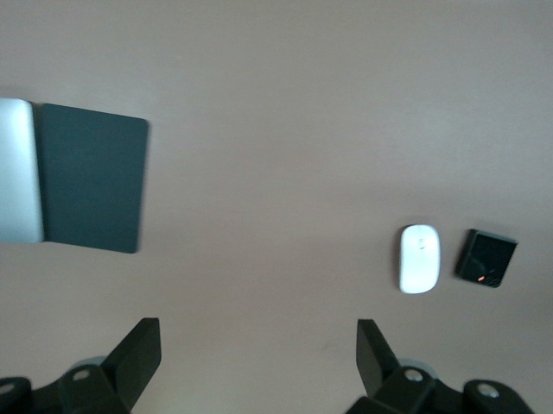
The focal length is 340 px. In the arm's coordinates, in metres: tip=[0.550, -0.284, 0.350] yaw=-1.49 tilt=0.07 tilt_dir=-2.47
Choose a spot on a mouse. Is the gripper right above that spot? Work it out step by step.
Mouse: pixel (419, 249)
Spot straight below the gripper: (264, 218)
Gap right in the picture ≈ 0.235 m
Gap up in the picture ≈ -0.050 m
Picture right, in the arm's axes = (cos(yaw), sin(yaw)) = (cos(-1.49), sin(-1.49)) = (0.081, -0.997)
Picture up, in the arm's axes = (-sin(yaw), cos(yaw)) = (0.997, 0.081)
Move = gap right · picture right + gap up · picture up = 0.235 · (0.081, -0.997) + (-0.050) · (0.997, 0.081) = (-0.031, -0.238) m
Target = tip + move = (0.550, -0.284) + (-0.031, -0.238) = (0.519, -0.522) m
Distance to move = √((-0.031)² + (-0.238)²) = 0.240 m
Lined up (within 0.02 m)? 0.240 ≥ 0.02, so no
